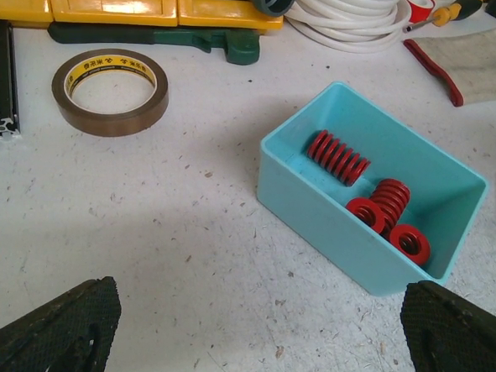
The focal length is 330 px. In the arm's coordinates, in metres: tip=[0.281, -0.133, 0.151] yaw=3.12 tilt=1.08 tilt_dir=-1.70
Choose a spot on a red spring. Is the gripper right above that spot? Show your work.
Red spring: pixel (339, 159)
Going straight down, the gripper lands at: (225, 363)
Gap right in the picture ≈ 0.088 m
Gap up in the picture ≈ 0.158 m
Picture right, in the arm's axes = (cos(yaw), sin(yaw)) = (cos(3.12), sin(3.12)) = (-1.000, 0.022)
Picture up, in the arm's axes = (-sin(yaw), cos(yaw)) = (-0.022, -1.000)
Move = gap right · picture right + gap up · picture up = 0.088 · (-1.000, 0.022) + 0.158 · (-0.022, -1.000) = (-0.091, -0.156) m
New position = tip + move = (0.281, -0.133) + (-0.091, -0.156) = (0.190, -0.289) m
Length of the move = √((-0.091)² + (-0.156)²) = 0.181 m
Lined up (within 0.02 m)? 0.181 ≥ 0.02, so no
